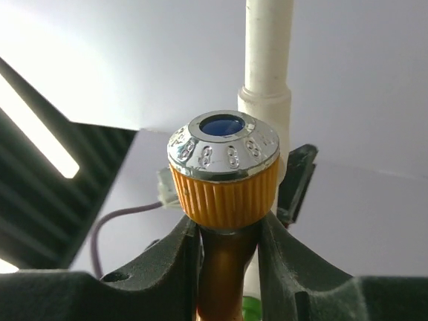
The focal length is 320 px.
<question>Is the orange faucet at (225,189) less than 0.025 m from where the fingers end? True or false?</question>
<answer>false</answer>
